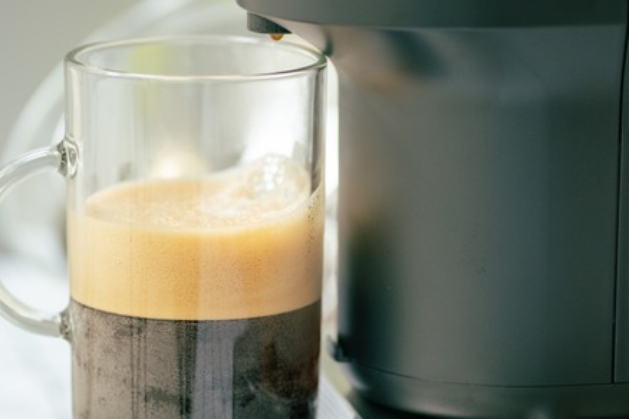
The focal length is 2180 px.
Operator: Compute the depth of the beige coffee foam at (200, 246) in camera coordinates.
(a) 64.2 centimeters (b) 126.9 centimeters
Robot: (a)
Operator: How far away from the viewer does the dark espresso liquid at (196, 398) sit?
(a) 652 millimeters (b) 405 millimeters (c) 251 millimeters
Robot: (a)
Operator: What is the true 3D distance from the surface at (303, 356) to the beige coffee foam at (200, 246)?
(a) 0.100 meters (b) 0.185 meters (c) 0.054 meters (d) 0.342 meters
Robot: (c)
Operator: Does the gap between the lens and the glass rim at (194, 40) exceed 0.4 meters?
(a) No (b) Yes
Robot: (b)
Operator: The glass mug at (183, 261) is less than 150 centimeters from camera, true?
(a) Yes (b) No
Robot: (a)
